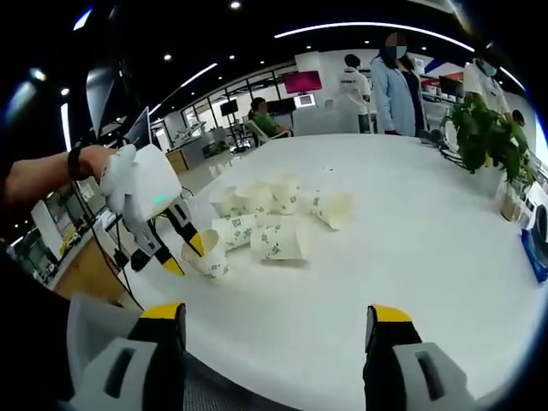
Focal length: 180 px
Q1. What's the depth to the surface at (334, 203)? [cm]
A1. about 31.9cm

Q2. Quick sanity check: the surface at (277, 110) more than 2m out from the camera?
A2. yes

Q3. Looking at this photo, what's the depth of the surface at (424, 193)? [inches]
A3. about 14.2in

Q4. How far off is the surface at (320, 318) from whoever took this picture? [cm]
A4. about 21.2cm

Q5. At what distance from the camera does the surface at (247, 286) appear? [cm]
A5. about 28.4cm

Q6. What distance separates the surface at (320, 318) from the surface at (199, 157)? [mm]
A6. about 5037mm

